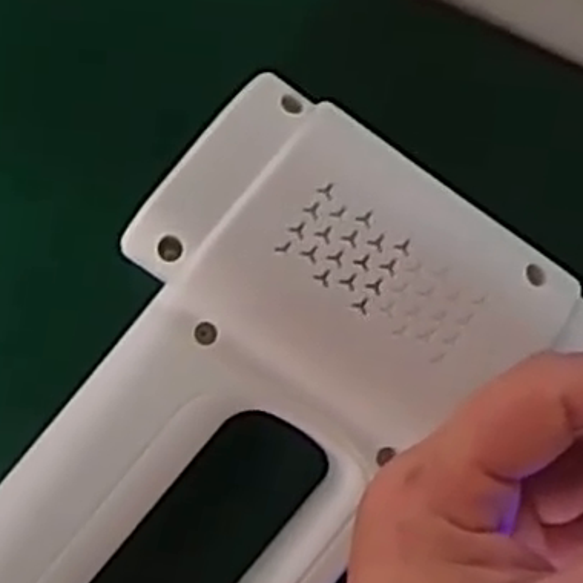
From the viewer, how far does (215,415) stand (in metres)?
0.27

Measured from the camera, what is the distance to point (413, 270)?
257 mm

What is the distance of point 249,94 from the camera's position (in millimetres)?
262

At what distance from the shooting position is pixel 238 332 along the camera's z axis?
0.26 m

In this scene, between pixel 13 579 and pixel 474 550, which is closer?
pixel 474 550

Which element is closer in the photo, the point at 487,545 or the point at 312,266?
the point at 487,545

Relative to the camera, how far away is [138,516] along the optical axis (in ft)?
0.89

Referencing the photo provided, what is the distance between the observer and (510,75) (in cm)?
34.0

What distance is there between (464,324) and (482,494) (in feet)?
0.19

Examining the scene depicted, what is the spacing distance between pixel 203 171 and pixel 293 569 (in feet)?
0.35

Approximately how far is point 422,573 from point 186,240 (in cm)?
10.0

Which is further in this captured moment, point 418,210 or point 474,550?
point 418,210

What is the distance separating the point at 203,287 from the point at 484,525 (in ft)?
0.30

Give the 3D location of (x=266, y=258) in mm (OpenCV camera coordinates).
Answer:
(-6, -8, 254)

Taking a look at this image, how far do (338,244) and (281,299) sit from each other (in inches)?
0.77

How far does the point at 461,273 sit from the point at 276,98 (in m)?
0.07

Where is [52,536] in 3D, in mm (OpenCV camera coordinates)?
(-61, 63, 251)

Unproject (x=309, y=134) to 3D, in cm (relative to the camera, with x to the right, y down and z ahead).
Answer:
(0.4, -3.9, 25.9)

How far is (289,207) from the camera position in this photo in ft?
0.83

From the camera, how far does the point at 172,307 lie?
0.862ft

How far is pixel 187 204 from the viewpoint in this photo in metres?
0.25
